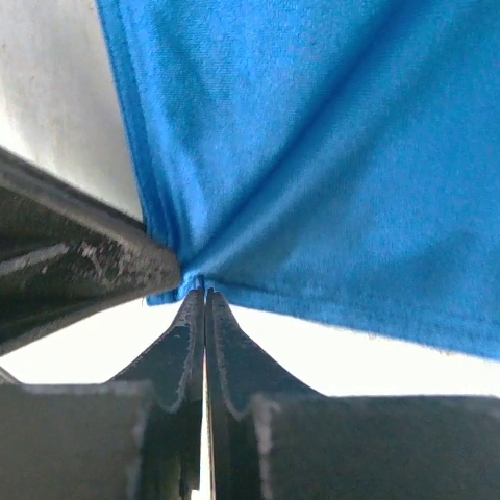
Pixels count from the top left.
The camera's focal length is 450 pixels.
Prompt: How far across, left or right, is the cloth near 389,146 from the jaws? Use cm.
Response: 4.6 centimetres to the right, roughly.

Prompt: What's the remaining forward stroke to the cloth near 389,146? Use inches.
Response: I'd say 0.4 inches.

